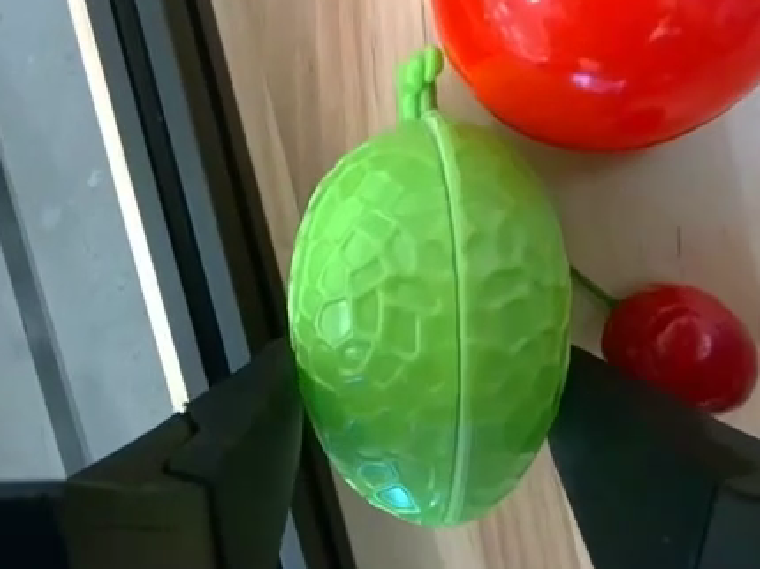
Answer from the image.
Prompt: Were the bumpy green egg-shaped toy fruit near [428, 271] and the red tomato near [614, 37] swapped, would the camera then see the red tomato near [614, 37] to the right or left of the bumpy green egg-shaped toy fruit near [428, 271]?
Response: Left

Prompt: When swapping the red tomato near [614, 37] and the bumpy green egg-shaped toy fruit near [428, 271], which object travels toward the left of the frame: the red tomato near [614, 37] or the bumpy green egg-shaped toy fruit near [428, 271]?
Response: The red tomato

